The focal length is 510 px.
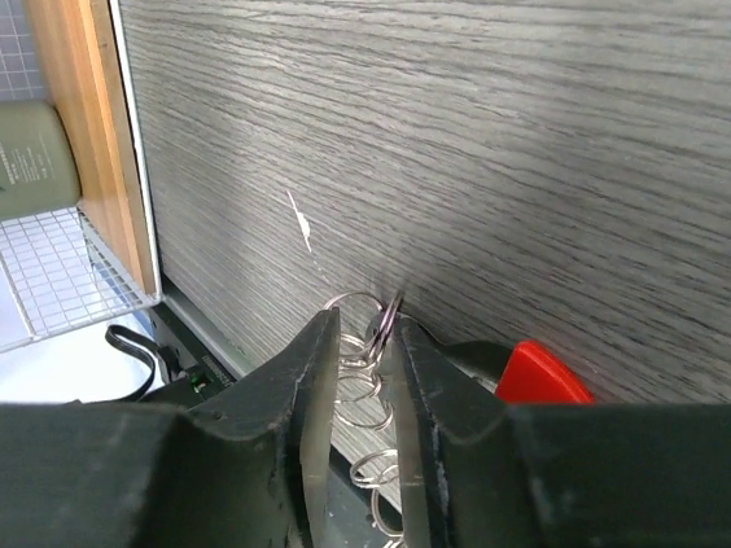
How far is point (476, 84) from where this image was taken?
0.11 meters

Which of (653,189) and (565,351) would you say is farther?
(565,351)

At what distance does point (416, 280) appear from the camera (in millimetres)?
146

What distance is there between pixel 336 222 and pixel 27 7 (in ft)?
1.14

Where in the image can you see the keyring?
(542, 376)

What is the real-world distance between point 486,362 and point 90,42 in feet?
0.89

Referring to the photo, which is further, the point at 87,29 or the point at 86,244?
the point at 86,244

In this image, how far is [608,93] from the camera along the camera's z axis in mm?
90

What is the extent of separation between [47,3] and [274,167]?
24.4 cm

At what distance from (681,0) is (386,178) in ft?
0.26

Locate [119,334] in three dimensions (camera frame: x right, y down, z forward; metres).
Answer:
(-0.164, 0.040, 0.339)

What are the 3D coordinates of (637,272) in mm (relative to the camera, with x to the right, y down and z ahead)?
(52, 0, 96)

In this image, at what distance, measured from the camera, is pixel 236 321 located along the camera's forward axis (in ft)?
0.87

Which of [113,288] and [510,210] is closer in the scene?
[510,210]

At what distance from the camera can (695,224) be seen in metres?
0.09

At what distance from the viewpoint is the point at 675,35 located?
0.08 meters

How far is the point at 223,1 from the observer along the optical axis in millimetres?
181

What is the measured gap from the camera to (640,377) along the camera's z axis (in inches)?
4.00
